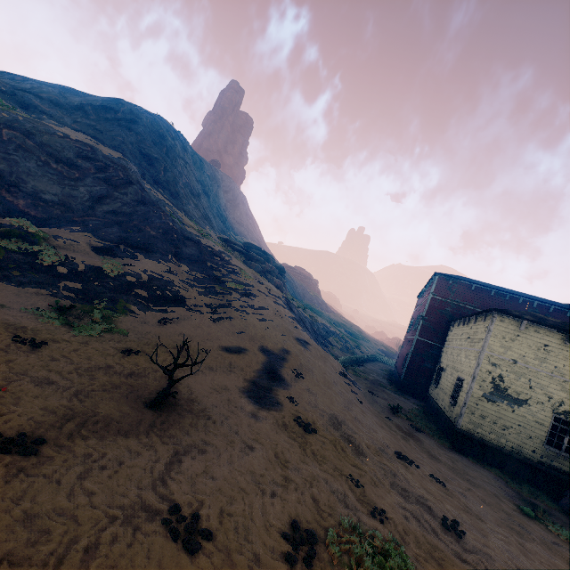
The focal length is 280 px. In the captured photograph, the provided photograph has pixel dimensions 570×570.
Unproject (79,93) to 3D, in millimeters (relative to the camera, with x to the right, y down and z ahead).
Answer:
(-27574, -25660, 38281)

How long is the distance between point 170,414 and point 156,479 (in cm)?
235

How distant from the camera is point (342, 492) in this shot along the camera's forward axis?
6.73m

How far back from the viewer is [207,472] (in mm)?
5719

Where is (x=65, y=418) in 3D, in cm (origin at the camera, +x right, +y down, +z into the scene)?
(-442, 268, 573)

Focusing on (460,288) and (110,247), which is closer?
(110,247)

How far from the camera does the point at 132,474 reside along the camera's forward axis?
4.97 m

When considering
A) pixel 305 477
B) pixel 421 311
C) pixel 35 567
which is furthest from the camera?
pixel 421 311

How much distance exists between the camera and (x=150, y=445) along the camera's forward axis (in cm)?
589

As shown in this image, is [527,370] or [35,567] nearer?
[35,567]

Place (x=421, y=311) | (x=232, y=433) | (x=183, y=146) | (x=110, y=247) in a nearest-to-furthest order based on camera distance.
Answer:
(x=232, y=433) → (x=110, y=247) → (x=421, y=311) → (x=183, y=146)

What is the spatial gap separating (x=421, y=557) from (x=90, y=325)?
40.6 feet

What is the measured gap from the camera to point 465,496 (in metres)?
9.27

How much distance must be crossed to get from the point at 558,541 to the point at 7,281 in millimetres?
21806

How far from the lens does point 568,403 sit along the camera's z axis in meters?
12.8

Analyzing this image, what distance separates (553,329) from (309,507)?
14.6 m

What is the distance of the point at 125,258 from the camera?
59.9ft

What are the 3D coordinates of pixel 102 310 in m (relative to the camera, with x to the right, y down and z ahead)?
(-8.40, 1.17, 13.15)

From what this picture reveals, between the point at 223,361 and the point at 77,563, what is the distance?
9.04 metres

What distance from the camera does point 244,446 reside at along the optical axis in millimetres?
7113

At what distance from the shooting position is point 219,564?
3.99 metres

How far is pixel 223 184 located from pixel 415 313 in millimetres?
55294

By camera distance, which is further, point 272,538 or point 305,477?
point 305,477
